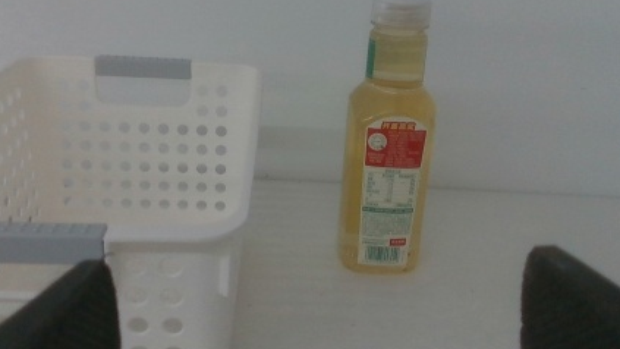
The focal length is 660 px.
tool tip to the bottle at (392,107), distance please about 32 cm
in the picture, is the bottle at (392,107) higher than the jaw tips yes
